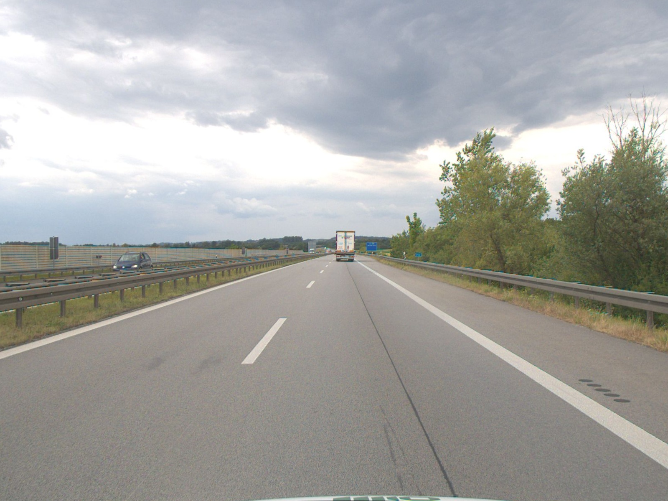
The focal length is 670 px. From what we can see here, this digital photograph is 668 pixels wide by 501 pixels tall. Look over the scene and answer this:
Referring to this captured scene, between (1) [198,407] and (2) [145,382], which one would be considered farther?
(2) [145,382]

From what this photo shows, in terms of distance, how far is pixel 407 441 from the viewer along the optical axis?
5379 millimetres

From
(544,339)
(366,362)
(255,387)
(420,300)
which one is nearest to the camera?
(255,387)

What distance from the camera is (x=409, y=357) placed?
955 cm

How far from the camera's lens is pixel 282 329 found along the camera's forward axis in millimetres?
12692

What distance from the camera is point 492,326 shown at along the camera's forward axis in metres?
13.4

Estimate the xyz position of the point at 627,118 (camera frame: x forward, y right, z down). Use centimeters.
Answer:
(2262, 997, -426)

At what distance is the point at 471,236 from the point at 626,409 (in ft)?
107

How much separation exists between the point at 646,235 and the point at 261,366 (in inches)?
657

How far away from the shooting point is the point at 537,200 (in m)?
37.9

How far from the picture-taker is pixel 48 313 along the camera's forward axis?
15436 mm

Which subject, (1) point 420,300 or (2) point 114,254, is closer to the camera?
(1) point 420,300

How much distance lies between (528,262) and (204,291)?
20.4 m

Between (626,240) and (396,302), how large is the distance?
913cm

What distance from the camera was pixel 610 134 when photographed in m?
23.0

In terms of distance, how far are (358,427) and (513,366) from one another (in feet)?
11.9

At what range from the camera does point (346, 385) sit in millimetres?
7504

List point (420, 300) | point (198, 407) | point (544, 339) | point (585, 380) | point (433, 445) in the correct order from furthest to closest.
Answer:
point (420, 300)
point (544, 339)
point (585, 380)
point (198, 407)
point (433, 445)

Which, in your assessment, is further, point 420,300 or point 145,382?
point 420,300

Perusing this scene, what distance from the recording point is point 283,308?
17.4m

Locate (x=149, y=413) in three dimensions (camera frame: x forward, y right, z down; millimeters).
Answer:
(6276, -1702, 1428)

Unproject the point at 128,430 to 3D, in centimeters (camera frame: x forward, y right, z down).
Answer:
(567, -171, 143)

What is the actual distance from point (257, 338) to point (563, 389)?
18.6 feet
